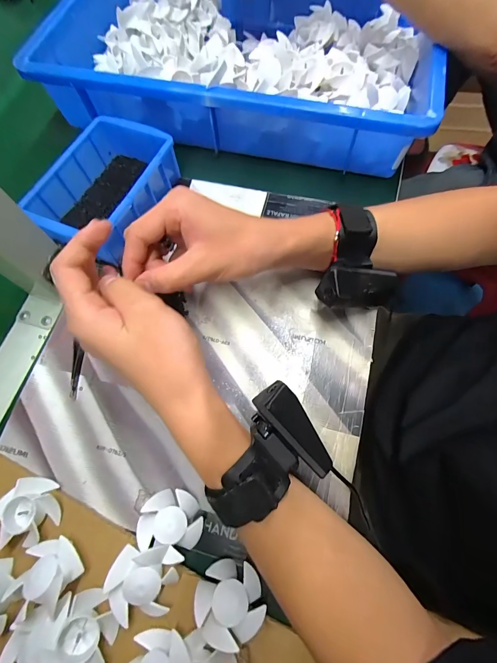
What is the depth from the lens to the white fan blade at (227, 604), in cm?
21.4
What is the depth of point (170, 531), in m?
0.229
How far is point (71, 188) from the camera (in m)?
0.305
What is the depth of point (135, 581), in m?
0.201
